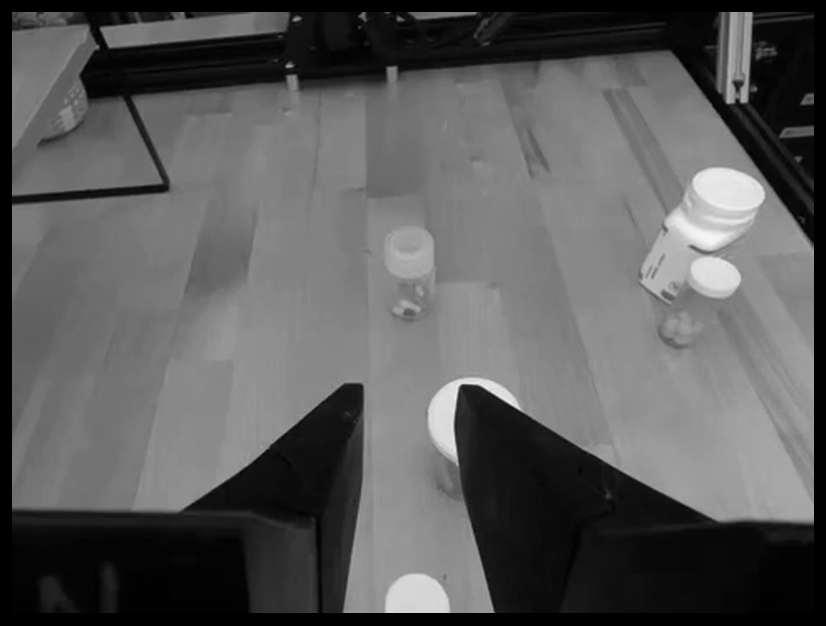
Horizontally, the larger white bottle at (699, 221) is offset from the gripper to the right.
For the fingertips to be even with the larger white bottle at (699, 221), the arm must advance 9.0in.
